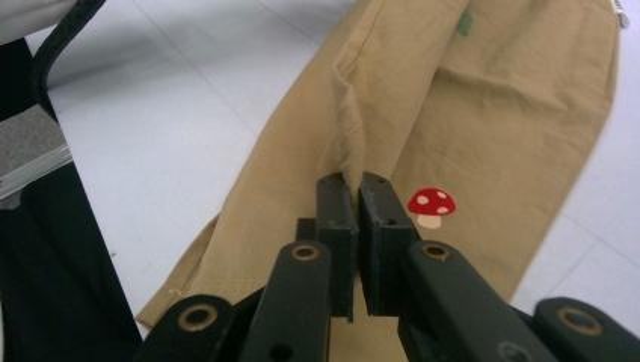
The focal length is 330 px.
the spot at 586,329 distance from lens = 5.2 cm
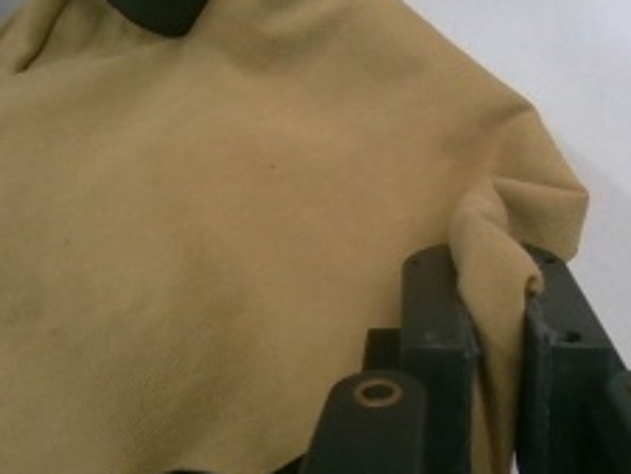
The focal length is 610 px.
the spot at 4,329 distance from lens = 14.2 cm
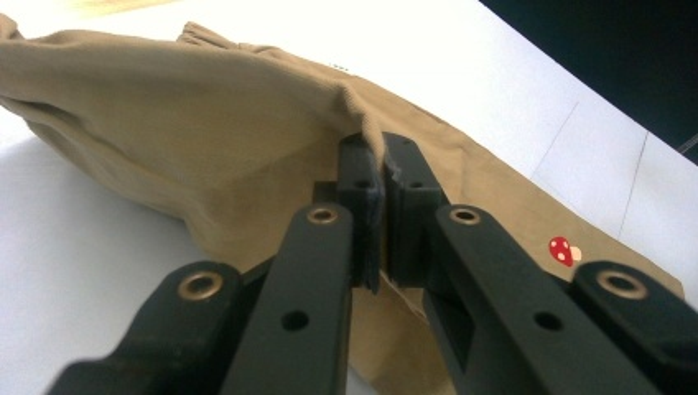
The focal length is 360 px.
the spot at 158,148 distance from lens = 14.7 cm
